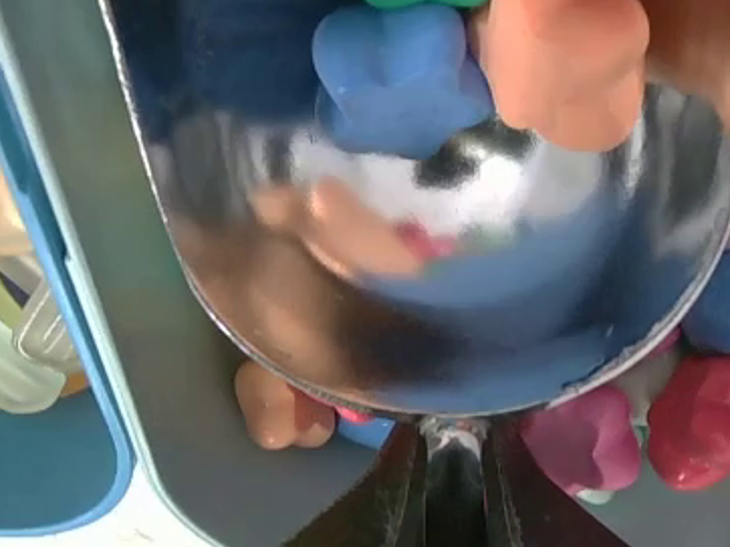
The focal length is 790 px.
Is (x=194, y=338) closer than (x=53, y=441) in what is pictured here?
Yes

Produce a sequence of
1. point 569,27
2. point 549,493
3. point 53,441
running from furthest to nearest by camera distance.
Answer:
point 53,441, point 549,493, point 569,27

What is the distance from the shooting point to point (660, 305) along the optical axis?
0.088 metres

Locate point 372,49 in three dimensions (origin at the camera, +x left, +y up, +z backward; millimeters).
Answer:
(-1, 24, -87)

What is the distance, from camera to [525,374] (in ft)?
0.331

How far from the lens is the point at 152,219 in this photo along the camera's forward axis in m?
0.107

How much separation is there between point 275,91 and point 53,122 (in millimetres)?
24

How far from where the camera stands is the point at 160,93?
87 millimetres

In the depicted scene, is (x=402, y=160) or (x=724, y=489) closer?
(x=402, y=160)

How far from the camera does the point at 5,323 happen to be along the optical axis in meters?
0.140

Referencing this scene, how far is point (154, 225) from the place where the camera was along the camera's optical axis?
4.25 inches

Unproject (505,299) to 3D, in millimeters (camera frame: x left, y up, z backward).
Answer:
(-18, -3, -102)

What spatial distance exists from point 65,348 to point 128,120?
58mm

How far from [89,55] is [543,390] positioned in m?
0.065

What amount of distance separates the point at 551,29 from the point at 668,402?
2.73 inches

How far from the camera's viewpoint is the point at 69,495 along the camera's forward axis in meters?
0.144

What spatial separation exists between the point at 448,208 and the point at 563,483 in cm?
5.2

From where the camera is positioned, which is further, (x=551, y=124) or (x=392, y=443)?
(x=392, y=443)

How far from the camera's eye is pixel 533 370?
101mm

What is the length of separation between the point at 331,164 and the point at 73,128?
0.029 meters

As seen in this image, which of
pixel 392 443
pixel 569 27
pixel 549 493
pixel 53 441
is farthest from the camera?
pixel 53 441

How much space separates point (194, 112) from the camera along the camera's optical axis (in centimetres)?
9.1

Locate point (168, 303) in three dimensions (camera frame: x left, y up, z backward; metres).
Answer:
(0.027, -0.004, -0.116)
